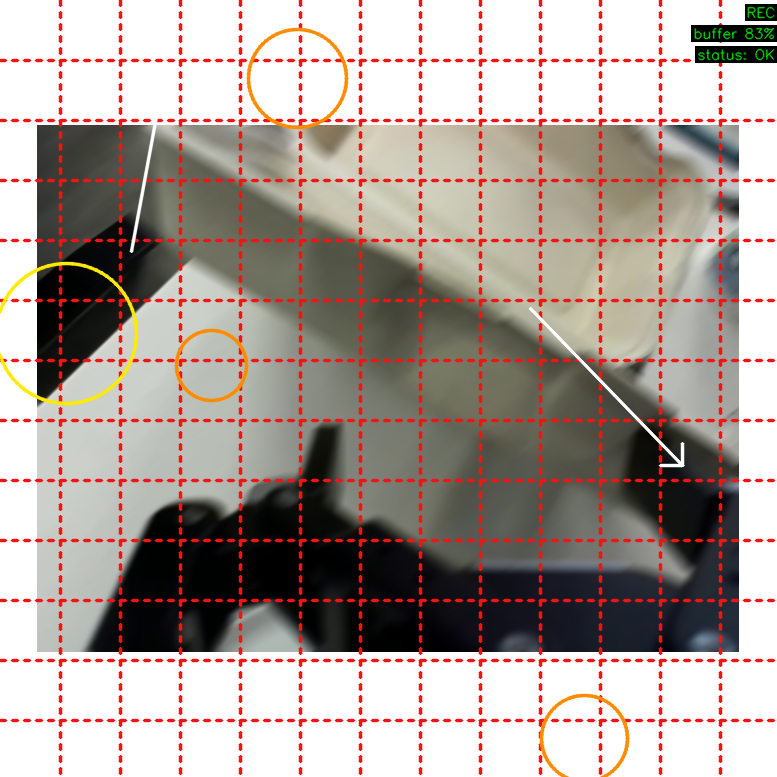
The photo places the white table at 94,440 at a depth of 25 cm.
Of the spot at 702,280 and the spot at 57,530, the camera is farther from the spot at 702,280.
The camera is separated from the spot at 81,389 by 25 cm.
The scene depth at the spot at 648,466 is 15 cm.
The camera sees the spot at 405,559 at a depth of 9 cm.
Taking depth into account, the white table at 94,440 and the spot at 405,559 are 21 cm apart.
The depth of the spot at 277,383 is 28 cm.
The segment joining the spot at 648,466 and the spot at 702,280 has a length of 30 cm.
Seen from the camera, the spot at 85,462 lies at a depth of 25 cm.
